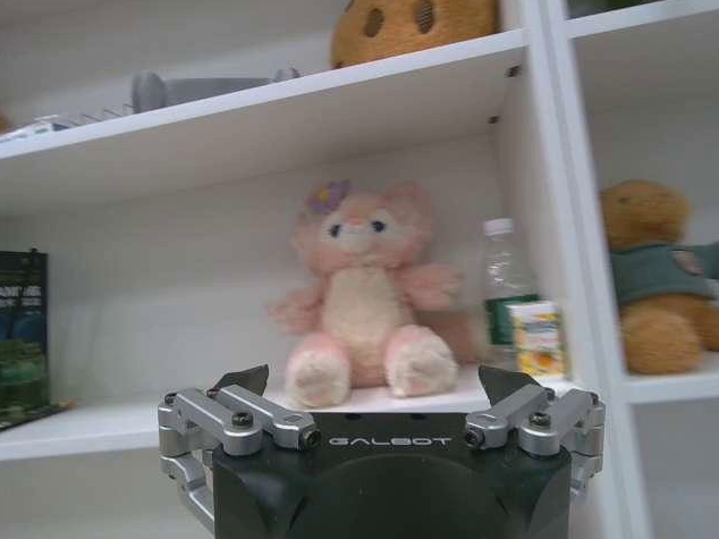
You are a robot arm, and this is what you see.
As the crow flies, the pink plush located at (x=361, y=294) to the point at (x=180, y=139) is 28 centimeters.
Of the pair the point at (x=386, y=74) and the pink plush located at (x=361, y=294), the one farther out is the pink plush located at (x=361, y=294).
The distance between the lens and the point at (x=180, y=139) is 52 centimeters.
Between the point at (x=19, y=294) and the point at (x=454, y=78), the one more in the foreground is the point at (x=454, y=78).
